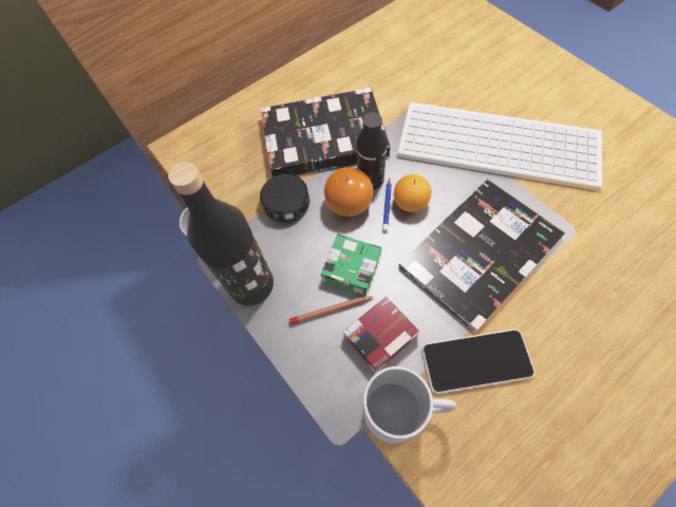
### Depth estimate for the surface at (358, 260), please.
69.1 centimeters.

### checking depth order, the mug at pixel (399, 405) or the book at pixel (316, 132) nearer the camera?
The mug.

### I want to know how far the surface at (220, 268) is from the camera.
56.7 centimeters.

